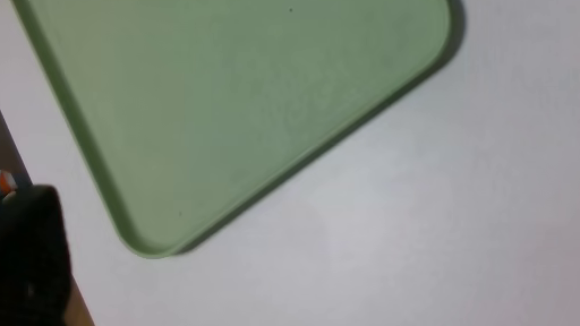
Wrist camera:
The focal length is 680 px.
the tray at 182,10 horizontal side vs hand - Left
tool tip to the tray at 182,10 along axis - 13.8 inches
